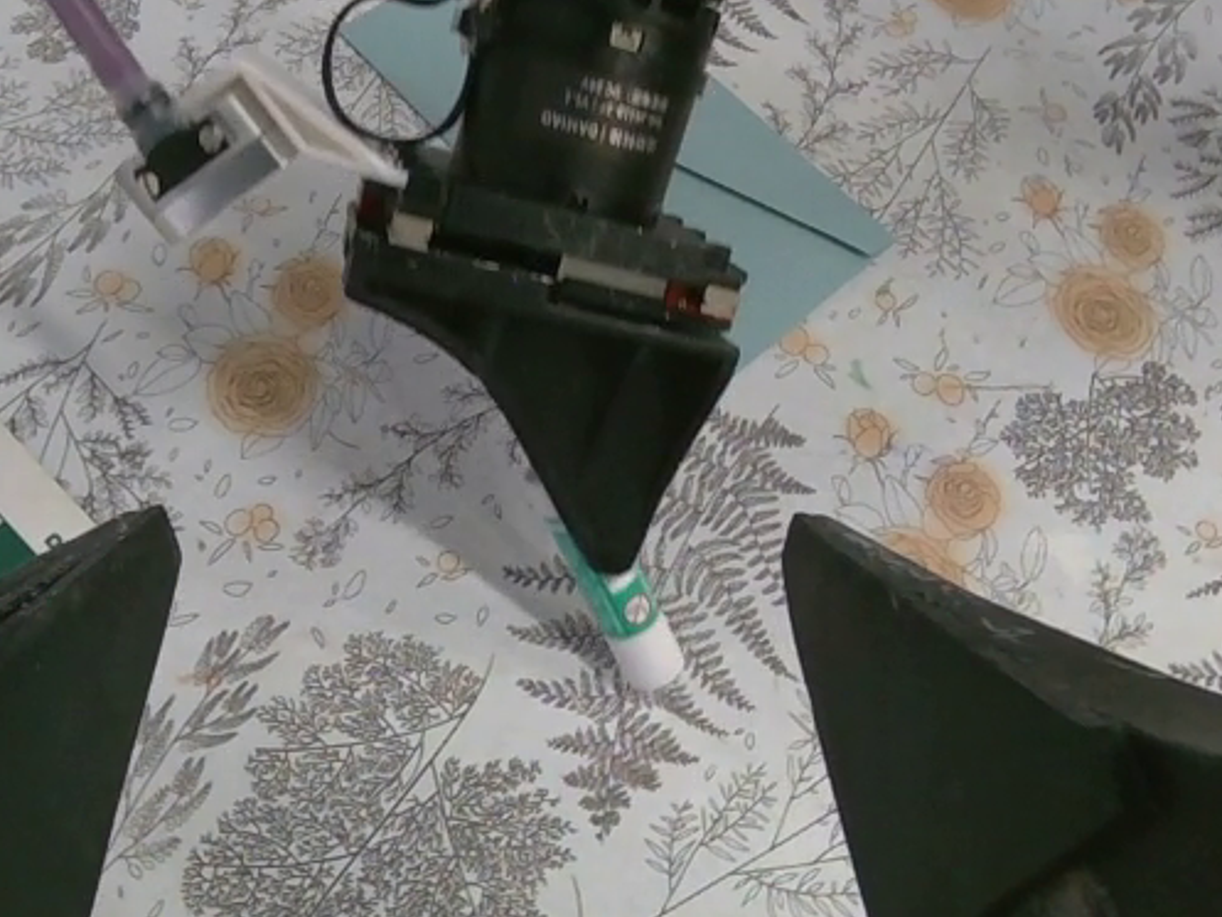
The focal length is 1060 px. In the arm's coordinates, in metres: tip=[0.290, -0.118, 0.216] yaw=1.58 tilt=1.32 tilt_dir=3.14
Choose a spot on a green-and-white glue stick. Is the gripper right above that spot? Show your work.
Green-and-white glue stick: at (620, 593)
Spot straight below the gripper: (447, 747)
Error right in the image ≈ 0.050 m
Error up in the image ≈ 0.040 m
Image right, in the arm's axes = (cos(yaw), sin(yaw)) = (cos(1.58), sin(1.58)) = (-0.009, 1.000)
Image up, in the arm's axes = (-sin(yaw), cos(yaw)) = (-1.000, -0.009)
Move = error right × image right + error up × image up = 0.050 × (-0.009, 1.000) + 0.040 × (-1.000, -0.009) = (-0.040, 0.050) m
Goal = tip + move = (0.290, -0.118) + (-0.040, 0.050) = (0.250, -0.068) m
Length of the move = √((-0.040)² + 0.050²) = 0.064 m
Lined up (within 0.02 m)? 0.064 ≥ 0.02, so no
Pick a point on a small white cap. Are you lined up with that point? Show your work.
Small white cap: at (650, 652)
Spot straight below the gripper: (447, 747)
Error right in the image ≈ 0.063 m
Error up in the image ≈ 0.026 m
Image right, in the arm's axes = (cos(yaw), sin(yaw)) = (cos(1.58), sin(1.58)) = (-0.009, 1.000)
Image up, in the arm's axes = (-sin(yaw), cos(yaw)) = (-1.000, -0.009)
Move = error right × image right + error up × image up = 0.063 × (-0.009, 1.000) + 0.026 × (-1.000, -0.009) = (-0.027, 0.063) m
Goal = tip + move = (0.290, -0.118) + (-0.027, 0.063) = (0.263, -0.055) m
Length of the move = √((-0.027)² + 0.063²) = 0.069 m
Lined up (within 0.02 m)? 0.069 ≥ 0.02, so no
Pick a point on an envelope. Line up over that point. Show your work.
Envelope: at (751, 192)
Spot straight below the gripper: (447, 747)
Error right in the image ≈ 0.117 m
Error up in the image ≈ 0.211 m
Image right, in the arm's axes = (cos(yaw), sin(yaw)) = (cos(1.58), sin(1.58)) = (-0.009, 1.000)
Image up, in the arm's axes = (-sin(yaw), cos(yaw)) = (-1.000, -0.009)
Move = error right × image right + error up × image up = 0.117 × (-0.009, 1.000) + 0.211 × (-1.000, -0.009) = (-0.212, 0.115) m
Goal = tip + move = (0.290, -0.118) + (-0.212, 0.115) = (0.078, -0.003) m
Length of the move = √((-0.212)² + 0.115²) = 0.241 m
Lined up already (within 0.02 m)? 0.241 ≥ 0.02, so no
